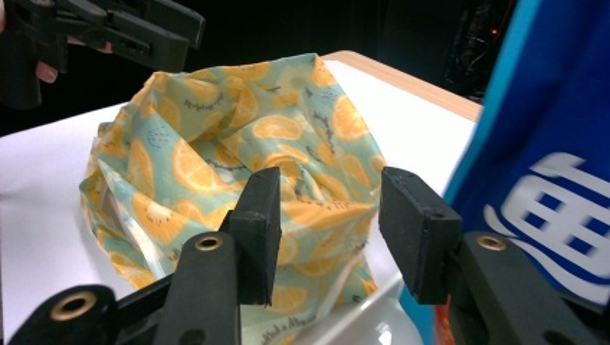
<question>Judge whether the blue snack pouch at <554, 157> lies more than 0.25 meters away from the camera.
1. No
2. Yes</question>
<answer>1</answer>
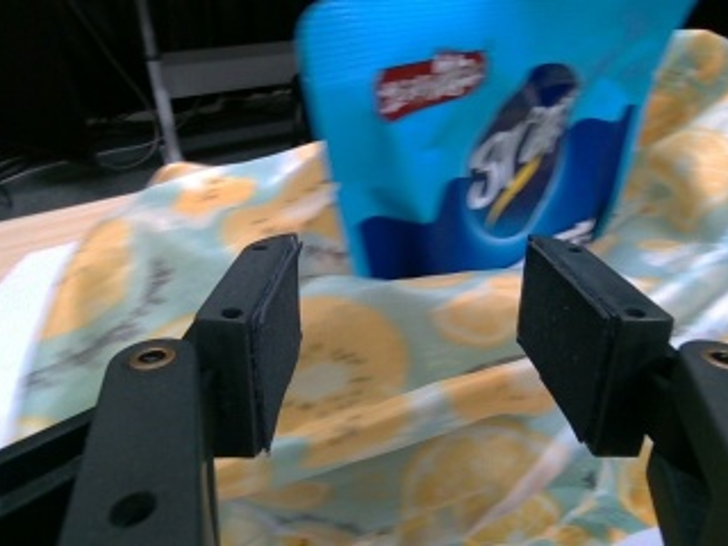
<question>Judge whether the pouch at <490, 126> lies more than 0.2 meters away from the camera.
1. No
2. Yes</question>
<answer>1</answer>
